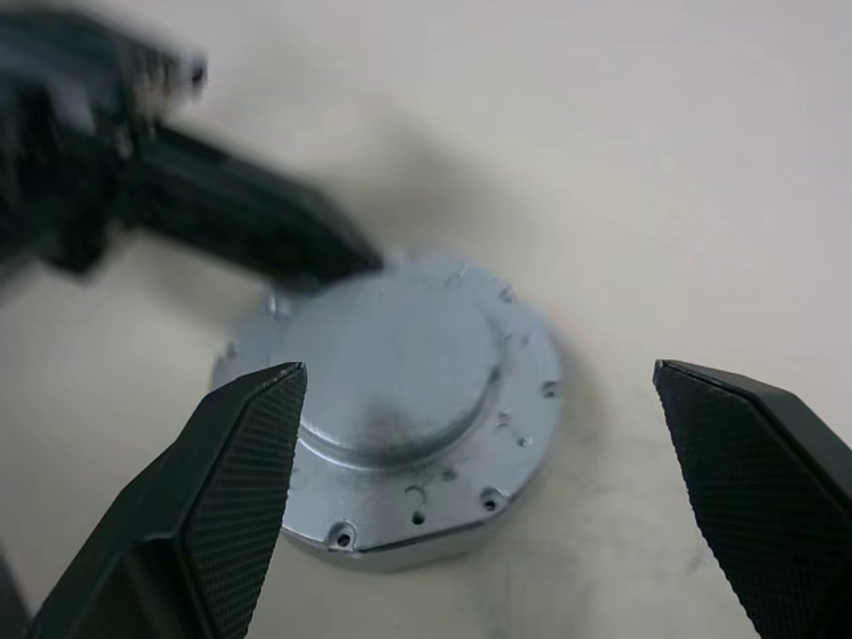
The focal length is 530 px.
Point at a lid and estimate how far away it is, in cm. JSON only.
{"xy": [398, 401], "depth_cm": 13.3}
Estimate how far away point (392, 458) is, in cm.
12.8
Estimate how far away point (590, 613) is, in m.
0.13
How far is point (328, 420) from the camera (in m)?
0.13
